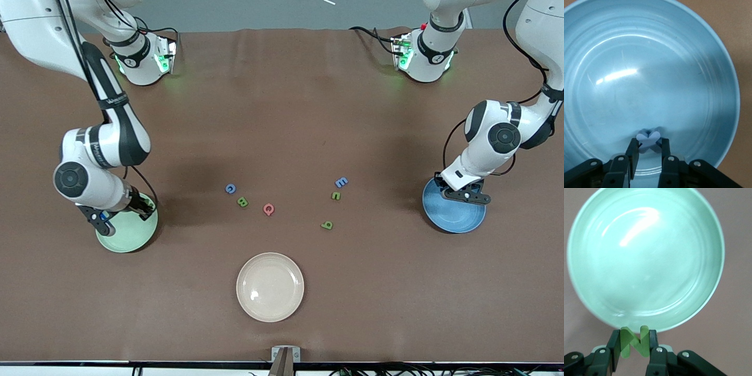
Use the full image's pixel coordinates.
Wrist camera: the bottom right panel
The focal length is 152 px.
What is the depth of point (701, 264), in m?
0.22
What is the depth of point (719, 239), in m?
0.20
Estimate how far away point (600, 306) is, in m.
0.21
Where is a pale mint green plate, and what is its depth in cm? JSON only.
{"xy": [647, 258], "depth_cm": 21.2}
